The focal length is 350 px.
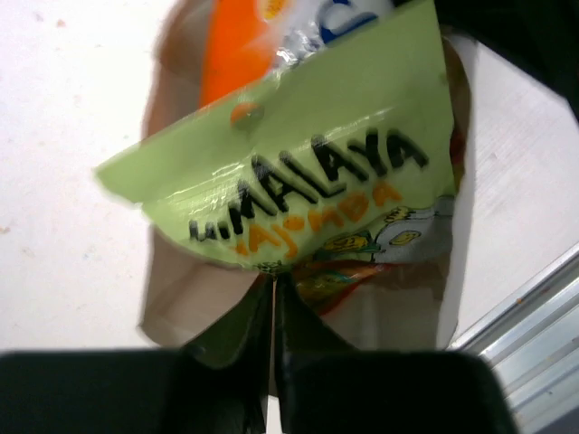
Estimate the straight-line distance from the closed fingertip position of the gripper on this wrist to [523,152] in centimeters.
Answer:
24.0

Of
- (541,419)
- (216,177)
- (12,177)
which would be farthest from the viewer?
(12,177)

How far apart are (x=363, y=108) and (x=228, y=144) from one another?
4.1 cm

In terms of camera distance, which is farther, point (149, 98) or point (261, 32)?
point (149, 98)

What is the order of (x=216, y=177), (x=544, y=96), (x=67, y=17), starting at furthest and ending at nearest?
(x=67, y=17)
(x=544, y=96)
(x=216, y=177)

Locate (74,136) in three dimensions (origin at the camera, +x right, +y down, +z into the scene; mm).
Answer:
(-241, -91, 381)

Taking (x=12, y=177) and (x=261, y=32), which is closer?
(x=261, y=32)

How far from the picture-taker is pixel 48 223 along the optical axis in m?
0.42

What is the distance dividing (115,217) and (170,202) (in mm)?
324

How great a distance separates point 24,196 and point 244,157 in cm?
44.2

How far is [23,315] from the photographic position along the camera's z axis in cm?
47.3

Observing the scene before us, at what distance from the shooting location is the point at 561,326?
29.8cm

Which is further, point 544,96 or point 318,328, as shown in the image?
point 544,96

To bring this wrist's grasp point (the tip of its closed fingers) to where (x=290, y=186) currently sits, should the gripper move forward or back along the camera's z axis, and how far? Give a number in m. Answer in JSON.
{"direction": "back", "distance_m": 0.041}

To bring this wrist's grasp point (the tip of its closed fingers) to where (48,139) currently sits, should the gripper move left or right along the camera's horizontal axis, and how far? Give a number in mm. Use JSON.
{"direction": "left", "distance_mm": 269}

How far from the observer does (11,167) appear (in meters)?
0.41

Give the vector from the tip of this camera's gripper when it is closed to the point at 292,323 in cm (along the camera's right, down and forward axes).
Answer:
(0.7, 0.3, -5.6)

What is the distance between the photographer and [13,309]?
476 millimetres

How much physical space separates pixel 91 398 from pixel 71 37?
0.43 meters

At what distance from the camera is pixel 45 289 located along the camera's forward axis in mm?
450

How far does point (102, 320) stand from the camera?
0.44m

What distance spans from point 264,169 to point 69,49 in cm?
37.1

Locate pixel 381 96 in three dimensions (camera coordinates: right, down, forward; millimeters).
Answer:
(24, -35, 99)

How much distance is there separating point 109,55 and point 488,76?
347 millimetres

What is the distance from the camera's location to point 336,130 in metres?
0.10

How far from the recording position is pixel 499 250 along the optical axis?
29.8 cm

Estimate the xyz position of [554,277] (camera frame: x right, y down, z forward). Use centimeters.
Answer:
(21.6, 4.8, 29.2)
